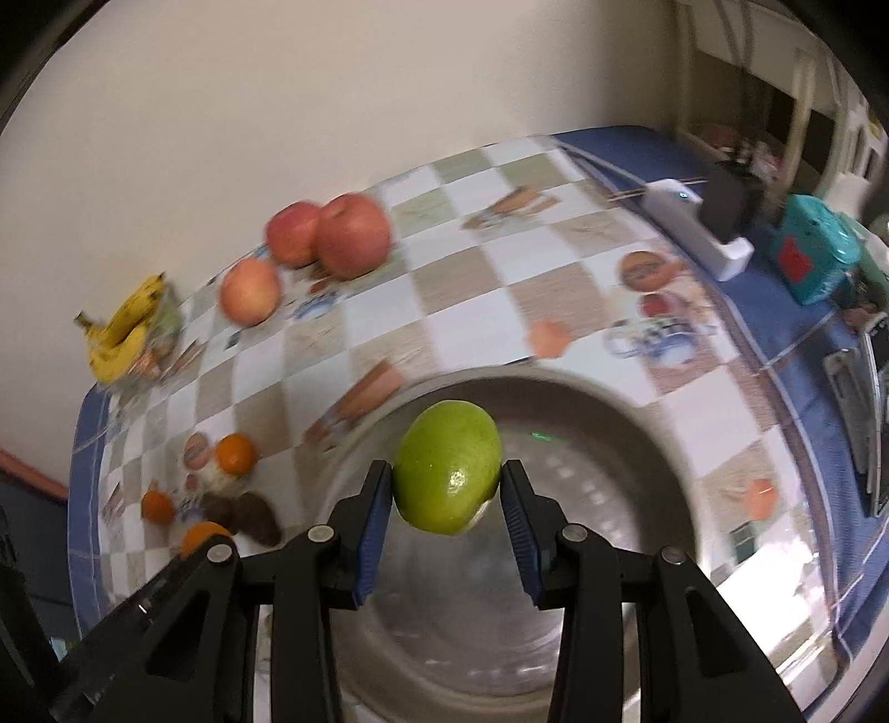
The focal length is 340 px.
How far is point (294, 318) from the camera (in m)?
0.300
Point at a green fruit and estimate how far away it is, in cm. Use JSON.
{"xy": [445, 468], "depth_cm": 10.5}
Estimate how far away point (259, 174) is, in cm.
31.0
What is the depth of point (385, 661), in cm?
15.5
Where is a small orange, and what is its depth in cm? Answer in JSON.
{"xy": [236, 452], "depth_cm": 22.7}
